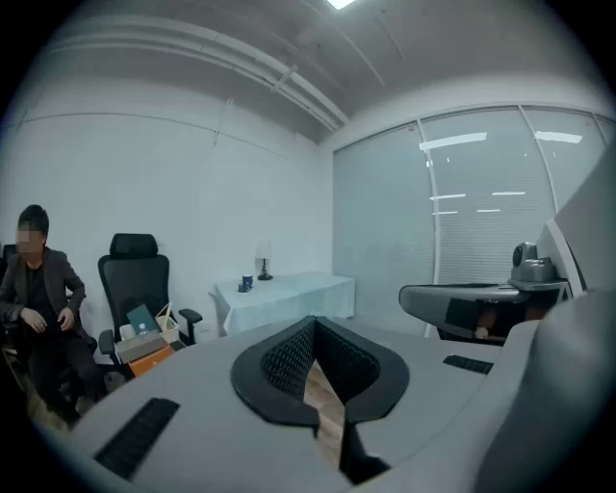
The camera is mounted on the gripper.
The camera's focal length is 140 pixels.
Distance of the pale cloth from camera < 0.57 m? Answer yes or no.
No.
Tell me the distance from the viewpoint to point <257, 174>. Tell me briefly.
Looking through the camera, point <257, 174> is about 1.35 m away.
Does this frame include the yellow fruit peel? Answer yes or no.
No.
what depth is the small dark cup at
Tell me briefly.
The depth of the small dark cup is 0.96 m.
